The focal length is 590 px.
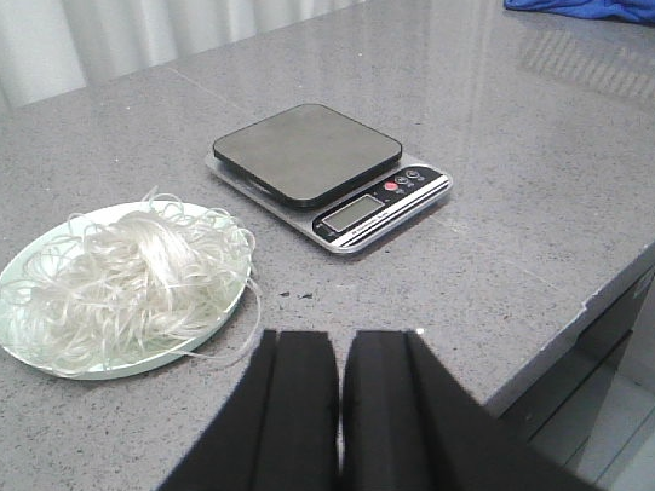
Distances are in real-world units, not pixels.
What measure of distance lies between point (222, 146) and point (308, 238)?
12.8 centimetres

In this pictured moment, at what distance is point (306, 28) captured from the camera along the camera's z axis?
90.9cm

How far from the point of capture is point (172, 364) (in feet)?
1.315

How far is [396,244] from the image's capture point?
0.490 m

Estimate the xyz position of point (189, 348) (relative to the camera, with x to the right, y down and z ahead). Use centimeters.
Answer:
(-9.1, 6.8, 39.8)

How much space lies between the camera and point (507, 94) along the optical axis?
0.705m

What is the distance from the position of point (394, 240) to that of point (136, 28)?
50.3cm

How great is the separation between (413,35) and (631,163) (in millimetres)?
411

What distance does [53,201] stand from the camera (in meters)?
0.558

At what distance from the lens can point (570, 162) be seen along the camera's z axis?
58.2cm

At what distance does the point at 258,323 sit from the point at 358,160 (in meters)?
0.185

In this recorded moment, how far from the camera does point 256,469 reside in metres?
0.077

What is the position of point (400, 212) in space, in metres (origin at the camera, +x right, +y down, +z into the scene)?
(0.060, -0.028, 0.490)

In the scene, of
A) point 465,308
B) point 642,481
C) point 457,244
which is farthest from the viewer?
point 642,481

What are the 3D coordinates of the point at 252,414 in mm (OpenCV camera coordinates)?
(-11, 24, 87)

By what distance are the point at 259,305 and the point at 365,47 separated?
52.5 cm

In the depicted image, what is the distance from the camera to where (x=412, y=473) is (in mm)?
80

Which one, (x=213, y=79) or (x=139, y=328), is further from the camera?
(x=213, y=79)

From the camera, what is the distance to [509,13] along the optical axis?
93.1cm

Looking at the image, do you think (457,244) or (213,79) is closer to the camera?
(457,244)

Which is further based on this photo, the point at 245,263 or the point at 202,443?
the point at 245,263

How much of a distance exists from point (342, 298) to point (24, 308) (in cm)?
22.5

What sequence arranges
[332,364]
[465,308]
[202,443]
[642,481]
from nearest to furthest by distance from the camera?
1. [202,443]
2. [332,364]
3. [465,308]
4. [642,481]
